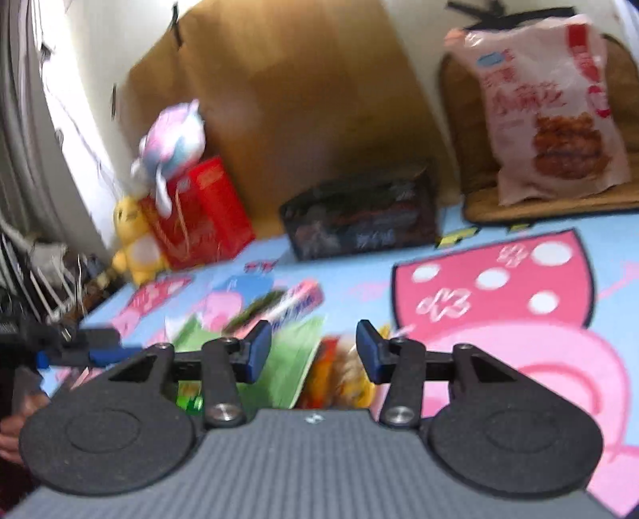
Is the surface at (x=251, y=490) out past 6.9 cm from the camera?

Nope.

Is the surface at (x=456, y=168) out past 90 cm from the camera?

Nope.

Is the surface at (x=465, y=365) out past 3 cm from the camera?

Yep.

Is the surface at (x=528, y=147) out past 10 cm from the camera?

Yep.

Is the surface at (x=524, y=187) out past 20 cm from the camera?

Yep.

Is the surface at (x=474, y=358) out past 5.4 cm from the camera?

Yep.

